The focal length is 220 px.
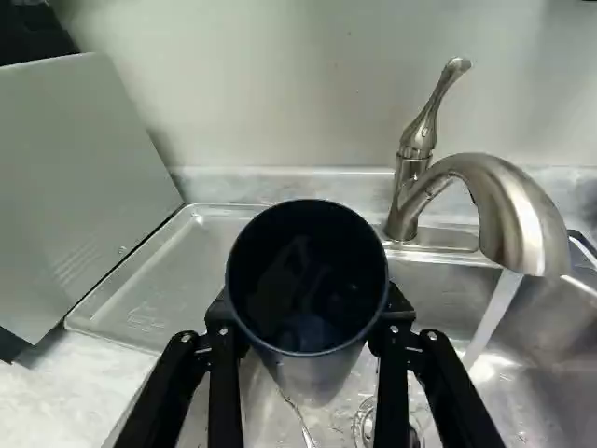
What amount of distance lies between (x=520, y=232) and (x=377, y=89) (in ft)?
1.06

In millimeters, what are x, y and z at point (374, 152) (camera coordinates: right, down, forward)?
(130, -155, 430)

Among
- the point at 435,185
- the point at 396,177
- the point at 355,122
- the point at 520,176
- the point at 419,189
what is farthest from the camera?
the point at 355,122

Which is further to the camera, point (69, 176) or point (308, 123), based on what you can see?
point (308, 123)

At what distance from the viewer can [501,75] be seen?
12.54 inches

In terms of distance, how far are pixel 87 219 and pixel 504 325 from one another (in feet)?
2.37

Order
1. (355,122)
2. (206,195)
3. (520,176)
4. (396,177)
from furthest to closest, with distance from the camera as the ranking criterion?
(206,195) > (355,122) > (396,177) > (520,176)

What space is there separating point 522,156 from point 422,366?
0.46m

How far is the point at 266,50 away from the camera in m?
0.36

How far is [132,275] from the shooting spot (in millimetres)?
413

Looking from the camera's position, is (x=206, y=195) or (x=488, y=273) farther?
(x=206, y=195)

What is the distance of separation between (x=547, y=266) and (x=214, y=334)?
0.20 metres

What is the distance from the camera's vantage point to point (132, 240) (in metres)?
0.41

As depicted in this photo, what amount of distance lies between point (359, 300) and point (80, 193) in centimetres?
42.2

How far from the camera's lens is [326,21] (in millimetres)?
322

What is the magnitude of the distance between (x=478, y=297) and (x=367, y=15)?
478 mm

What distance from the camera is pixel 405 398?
91 millimetres

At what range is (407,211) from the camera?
1.108ft

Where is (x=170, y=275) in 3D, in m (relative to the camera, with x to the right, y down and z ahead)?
(-0.248, 0.078, 0.406)

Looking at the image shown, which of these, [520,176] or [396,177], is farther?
[396,177]

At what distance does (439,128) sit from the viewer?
0.38 m

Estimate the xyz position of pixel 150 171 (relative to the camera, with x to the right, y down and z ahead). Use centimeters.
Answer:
(-30.9, -12.2, 44.0)

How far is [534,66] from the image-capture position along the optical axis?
303 mm
